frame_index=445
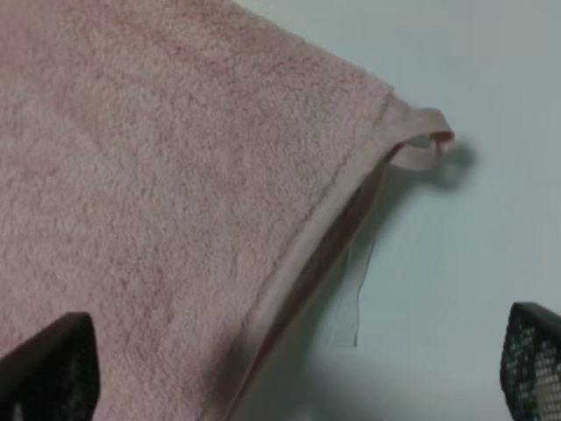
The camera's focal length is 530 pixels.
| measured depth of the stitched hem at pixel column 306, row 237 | 16 cm |
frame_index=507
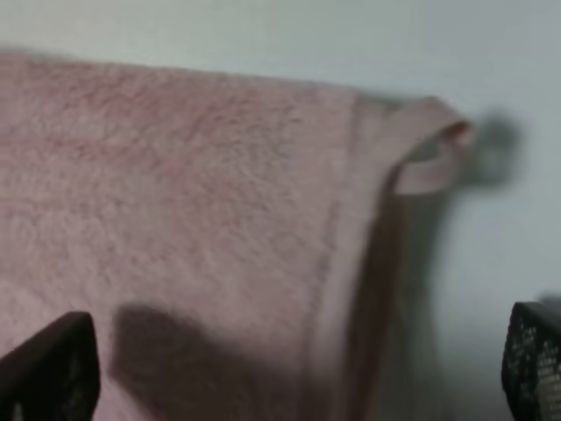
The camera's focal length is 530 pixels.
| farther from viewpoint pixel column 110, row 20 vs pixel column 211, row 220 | Pixel column 110, row 20 |
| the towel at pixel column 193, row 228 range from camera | 12 cm |
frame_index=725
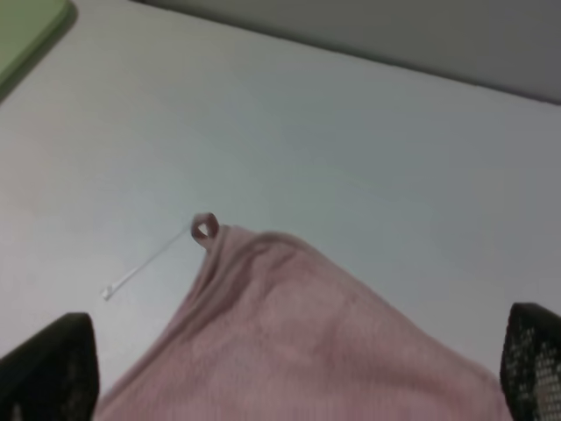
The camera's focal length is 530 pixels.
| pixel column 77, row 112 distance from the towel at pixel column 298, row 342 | 28 cm |
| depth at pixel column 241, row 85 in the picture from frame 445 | 17 cm |
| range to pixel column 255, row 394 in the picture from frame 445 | 19 cm |
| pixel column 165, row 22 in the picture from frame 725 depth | 49 cm |
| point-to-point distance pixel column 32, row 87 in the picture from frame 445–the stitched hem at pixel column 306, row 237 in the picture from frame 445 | 10 cm |
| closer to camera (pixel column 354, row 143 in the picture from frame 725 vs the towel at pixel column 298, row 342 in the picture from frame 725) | The towel at pixel column 298, row 342 in the picture from frame 725 |
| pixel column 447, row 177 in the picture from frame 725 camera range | 39 cm |
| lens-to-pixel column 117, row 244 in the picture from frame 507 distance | 13 cm |
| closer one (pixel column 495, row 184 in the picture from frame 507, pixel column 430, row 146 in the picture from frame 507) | Pixel column 430, row 146 in the picture from frame 507 |
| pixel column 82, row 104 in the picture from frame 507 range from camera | 13 cm |
